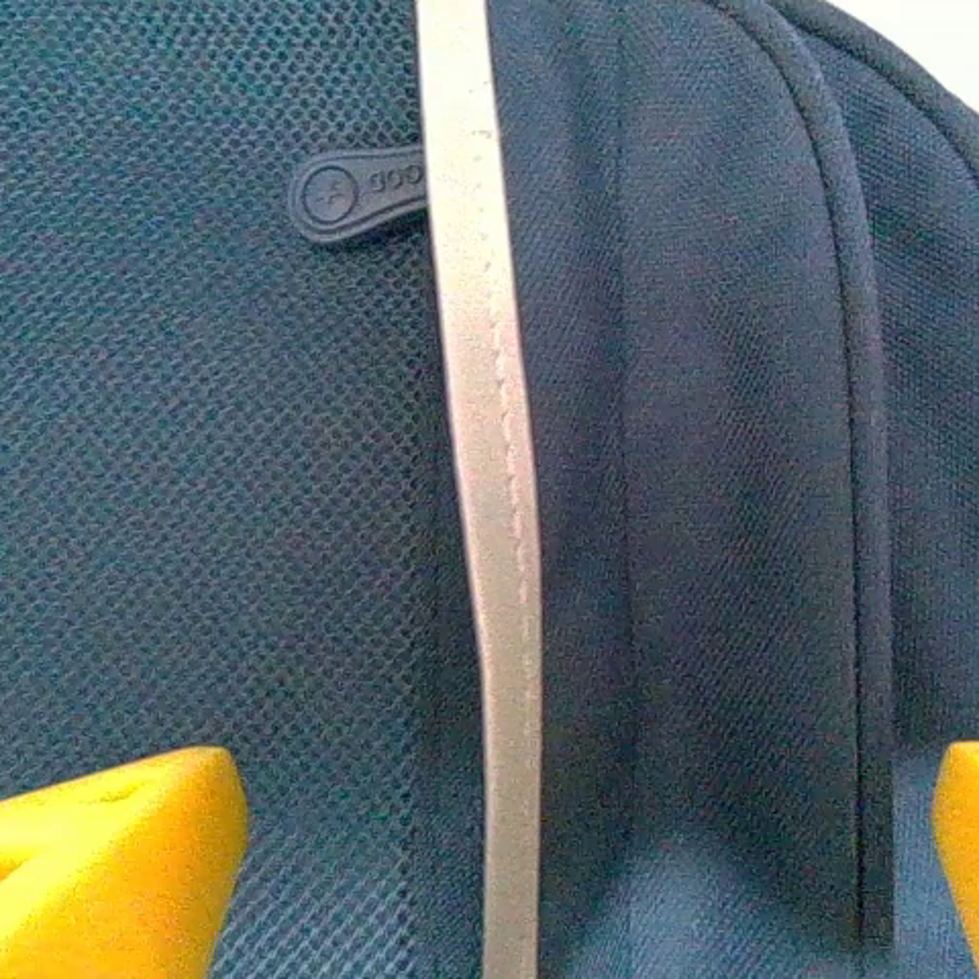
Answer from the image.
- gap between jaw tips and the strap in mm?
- Roughly 54 millimeters
